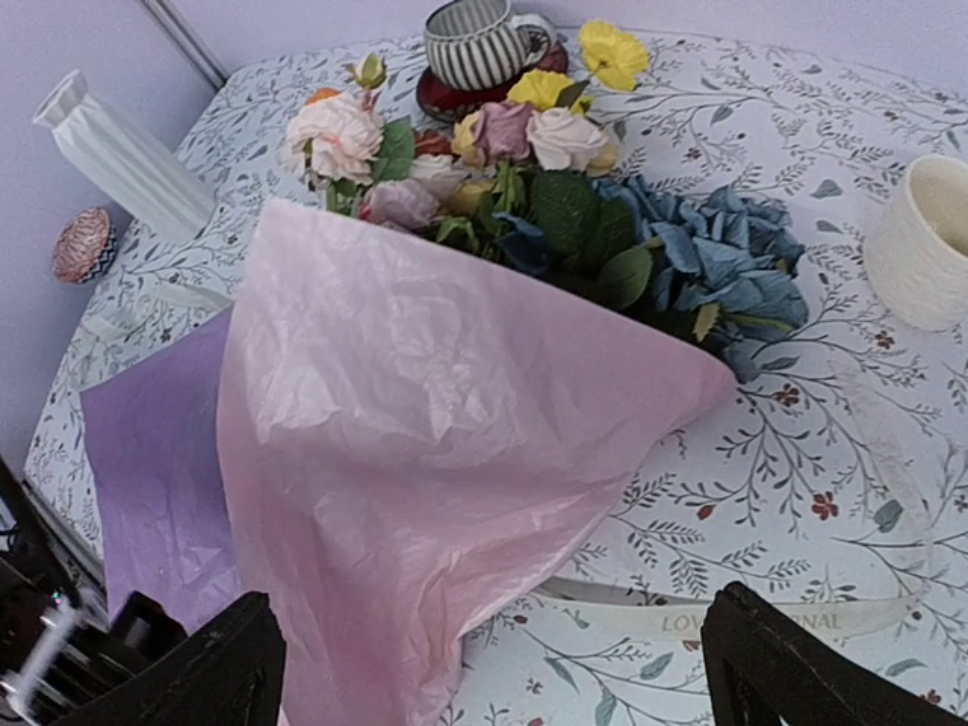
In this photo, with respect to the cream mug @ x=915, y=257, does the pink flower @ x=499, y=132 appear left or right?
left
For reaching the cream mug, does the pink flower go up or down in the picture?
down
